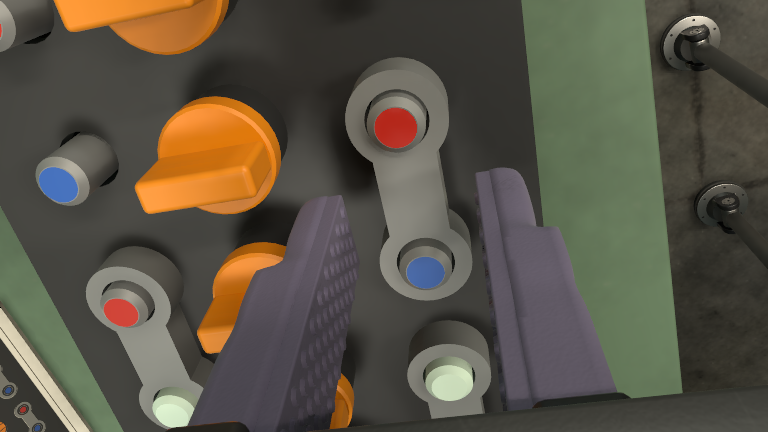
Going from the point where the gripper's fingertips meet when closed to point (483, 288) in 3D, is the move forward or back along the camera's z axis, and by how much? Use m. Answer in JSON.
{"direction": "forward", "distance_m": 0.034}

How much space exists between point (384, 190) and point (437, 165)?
0.015 metres

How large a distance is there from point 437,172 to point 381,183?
0.014m

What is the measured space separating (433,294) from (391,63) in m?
0.064

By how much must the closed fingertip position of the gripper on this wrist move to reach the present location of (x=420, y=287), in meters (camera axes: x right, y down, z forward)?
(0.002, 0.018, 0.016)

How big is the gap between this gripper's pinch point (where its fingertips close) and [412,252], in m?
0.016

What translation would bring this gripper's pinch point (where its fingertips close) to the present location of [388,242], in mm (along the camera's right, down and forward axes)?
(-6, 6, 16)

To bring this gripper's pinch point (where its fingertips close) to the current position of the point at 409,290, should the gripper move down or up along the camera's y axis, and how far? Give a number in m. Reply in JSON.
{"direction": "down", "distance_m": 0.020}

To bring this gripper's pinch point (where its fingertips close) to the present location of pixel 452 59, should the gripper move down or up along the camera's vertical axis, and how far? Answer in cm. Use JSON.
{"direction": "up", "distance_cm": 3.9}

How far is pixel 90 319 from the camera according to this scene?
203 mm

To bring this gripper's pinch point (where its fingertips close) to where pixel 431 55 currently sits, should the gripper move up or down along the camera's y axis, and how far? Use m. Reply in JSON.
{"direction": "up", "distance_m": 0.040}

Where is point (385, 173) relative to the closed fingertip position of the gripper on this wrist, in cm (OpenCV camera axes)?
(-0.7, -1.1, 0.6)

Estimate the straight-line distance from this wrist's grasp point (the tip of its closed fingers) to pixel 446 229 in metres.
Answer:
0.016

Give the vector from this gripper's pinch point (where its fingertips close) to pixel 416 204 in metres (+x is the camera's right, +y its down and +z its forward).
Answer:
(0.001, -0.004, 0.010)

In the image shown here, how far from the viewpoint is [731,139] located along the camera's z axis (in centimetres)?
118.0

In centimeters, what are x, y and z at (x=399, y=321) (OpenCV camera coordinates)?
(0.5, 3.3, 19.5)

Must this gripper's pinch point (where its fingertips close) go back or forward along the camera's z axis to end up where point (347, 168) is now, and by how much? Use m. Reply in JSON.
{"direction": "forward", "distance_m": 0.019}

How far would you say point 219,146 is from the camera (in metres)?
0.150

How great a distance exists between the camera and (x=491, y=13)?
0.149 metres

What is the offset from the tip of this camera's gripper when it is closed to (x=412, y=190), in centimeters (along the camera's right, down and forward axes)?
(0.0, -0.7, 0.8)
